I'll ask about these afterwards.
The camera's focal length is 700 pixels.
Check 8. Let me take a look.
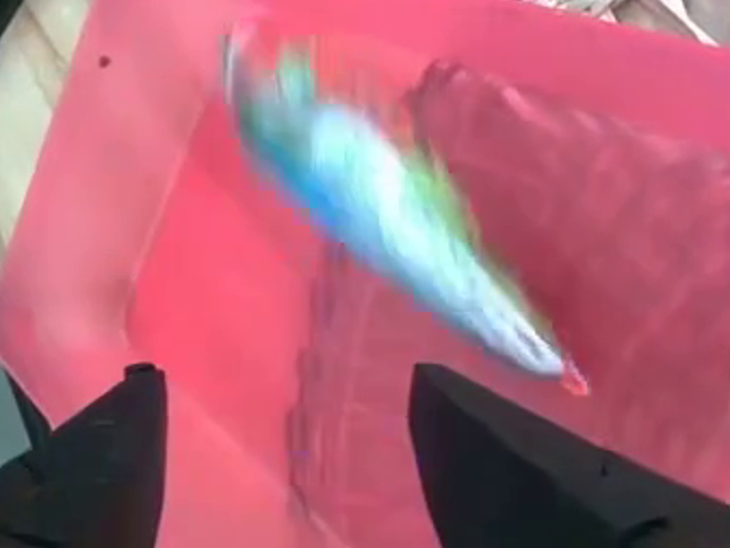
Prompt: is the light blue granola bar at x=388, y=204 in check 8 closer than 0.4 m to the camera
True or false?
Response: true

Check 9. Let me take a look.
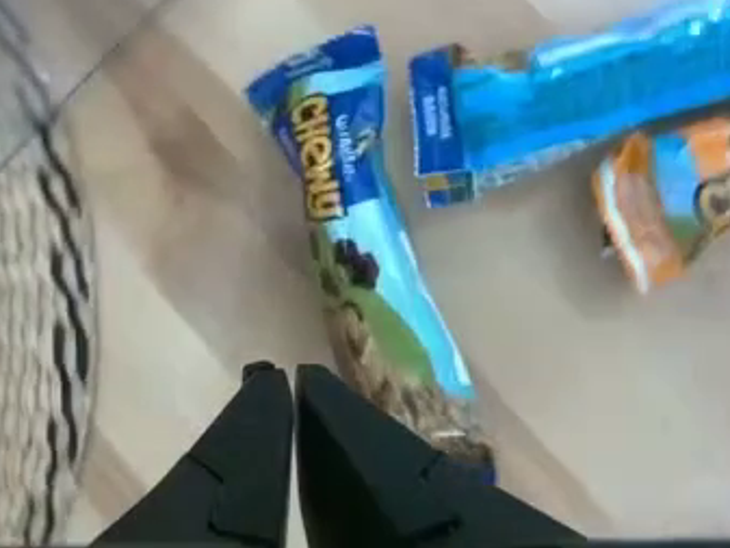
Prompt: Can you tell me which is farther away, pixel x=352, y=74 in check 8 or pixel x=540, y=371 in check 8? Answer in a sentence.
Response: Comparing pixel x=352, y=74 in check 8 with pixel x=540, y=371 in check 8, the object at greater depth is pixel x=352, y=74 in check 8.

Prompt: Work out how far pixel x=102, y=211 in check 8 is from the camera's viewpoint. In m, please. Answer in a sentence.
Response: The distance between the lens and pixel x=102, y=211 in check 8 is 0.297 m.

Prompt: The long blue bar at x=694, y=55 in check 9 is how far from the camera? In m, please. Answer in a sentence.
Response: The picture puts the long blue bar at x=694, y=55 in check 9 at a depth of 0.181 m.

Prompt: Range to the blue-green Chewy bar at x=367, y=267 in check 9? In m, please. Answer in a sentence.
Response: The picture puts the blue-green Chewy bar at x=367, y=267 in check 9 at a depth of 0.180 m.

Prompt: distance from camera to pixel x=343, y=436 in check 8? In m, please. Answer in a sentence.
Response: The camera depth at pixel x=343, y=436 in check 8 is 0.264 m.

